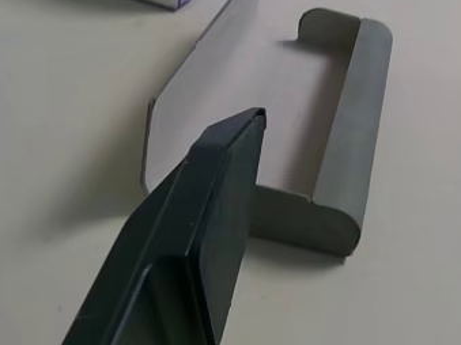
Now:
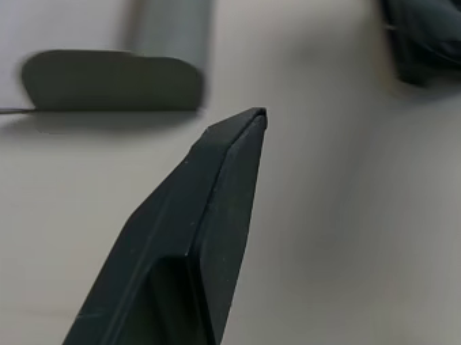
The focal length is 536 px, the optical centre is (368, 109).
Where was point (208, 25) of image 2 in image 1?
[368, 183]
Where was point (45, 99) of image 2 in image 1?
hidden
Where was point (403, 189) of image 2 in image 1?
out of view
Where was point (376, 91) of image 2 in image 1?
out of view
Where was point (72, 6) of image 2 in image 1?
hidden
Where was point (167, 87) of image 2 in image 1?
[326, 233]
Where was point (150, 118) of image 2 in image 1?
[303, 256]
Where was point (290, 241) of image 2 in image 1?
out of view
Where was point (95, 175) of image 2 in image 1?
[253, 300]
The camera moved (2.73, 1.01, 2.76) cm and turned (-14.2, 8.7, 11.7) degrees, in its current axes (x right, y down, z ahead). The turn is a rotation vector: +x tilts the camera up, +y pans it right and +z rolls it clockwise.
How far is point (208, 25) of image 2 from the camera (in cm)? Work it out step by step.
Same point in image 1: (368, 183)
Lens distortion: small
With the camera's turn undone = (368, 183) rotated by (14.2, -8.7, -11.7) degrees = (288, 57)
Shift in x = 288 − 208 = 80 px
Pixels from centre = 288 − 368 = -80 px
Depth = (focal length × move right − pixels from centre × move ahead) ÷ shift = (536 × 2.73 − (-80) × 2.76) ÷ 80 = (1463.28 − (-220.8)) ÷ 80 = 1684.08 ÷ 80 = 21.1 cm
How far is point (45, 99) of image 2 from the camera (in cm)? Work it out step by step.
Same point in image 1: hidden, so can't triangulate
Estimated depth ≈ 18.6 cm
